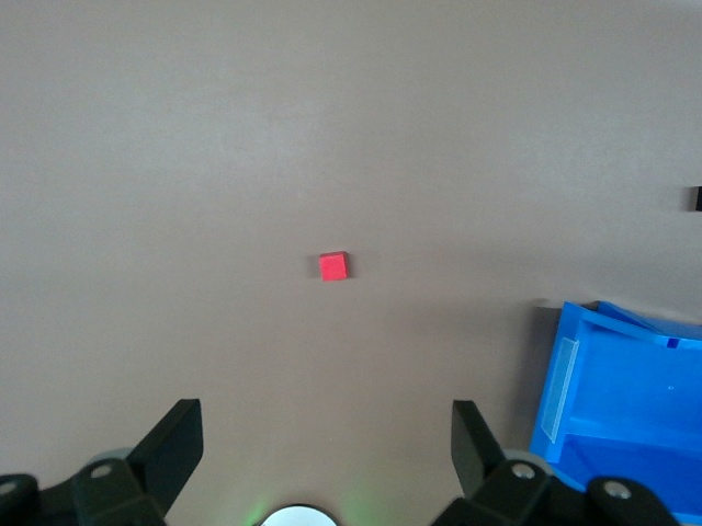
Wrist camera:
Question: Depth to the surface at (257,487), please. [millimetres]
Answer: ~708 millimeters

Question: How far off is the surface at (183,502) from the surface at (473,370), in millimetres?
Answer: ~538 millimeters

Question: I need to know if the surface at (247,380) is closer than 1500 millimeters to the camera. Write 1 for yes and 0 for no.
Answer: 1

Question: Between the surface at (65,339) and the surface at (257,487), what's the distance, in millimetres?
Answer: ~396 millimeters

